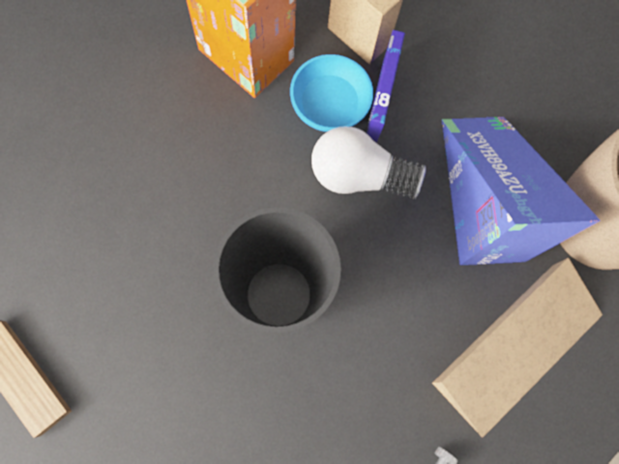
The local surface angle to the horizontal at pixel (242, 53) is 90°.
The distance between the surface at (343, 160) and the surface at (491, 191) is 4 inches.
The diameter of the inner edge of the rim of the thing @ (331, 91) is 2 inches.
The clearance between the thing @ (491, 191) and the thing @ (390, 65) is 2 inches.
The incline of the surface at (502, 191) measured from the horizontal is 44°.
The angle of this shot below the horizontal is 75°.
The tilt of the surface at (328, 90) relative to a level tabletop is 0°.
